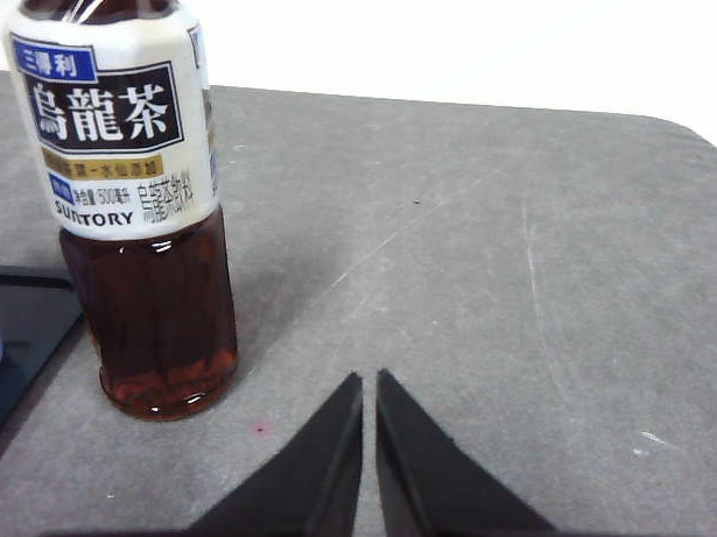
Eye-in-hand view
Estimate the real-world distance between the spot at <25, 377> and the spot at <644, 416>.
a: 30.6 cm
b: 56.6 cm
c: 104.6 cm
a
What's the depth to the spot at <273, 387>?
a: 26.9 cm
b: 279.4 cm
c: 128.1 cm
d: 58.7 cm
a
Distance, the spot at <273, 387> to the spot at <267, 53>?
a: 27.3 cm
b: 49.8 cm
c: 14.9 cm
b
Give me the depth of the spot at <267, 53>.
a: 64.2 cm
b: 36.2 cm
a
Looking at this photo, what's the depth of the spot at <479, 435>?
a: 41.6 cm
b: 25.3 cm
b
What is the depth value of the spot at <32, 61>?
a: 11.0 cm
b: 7.6 cm
c: 23.2 cm
d: 16.0 cm
d
Taking depth into account, what's the distance between the spot at <479, 435> and the spot at <32, 61>?
a: 6.4 cm
b: 12.1 cm
c: 23.2 cm
d: 3.3 cm
c
